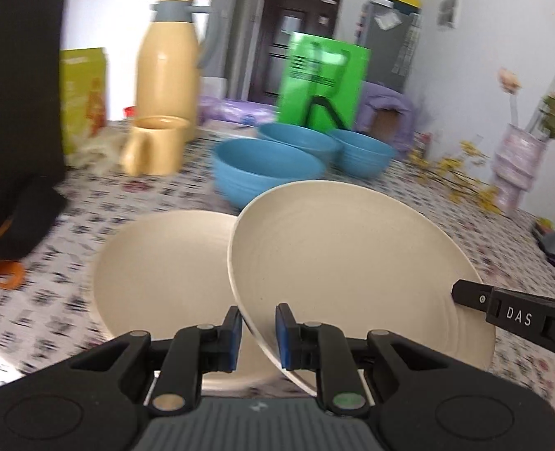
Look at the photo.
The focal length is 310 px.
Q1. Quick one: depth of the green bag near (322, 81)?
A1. Depth: 634 mm.

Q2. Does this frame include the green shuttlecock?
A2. no

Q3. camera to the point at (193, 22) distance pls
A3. Depth: 481 mm.

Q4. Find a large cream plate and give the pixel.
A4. (353, 267)

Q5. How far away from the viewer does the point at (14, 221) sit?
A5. Maybe 264 mm.

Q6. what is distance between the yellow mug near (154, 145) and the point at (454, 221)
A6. Looks like 562 mm.

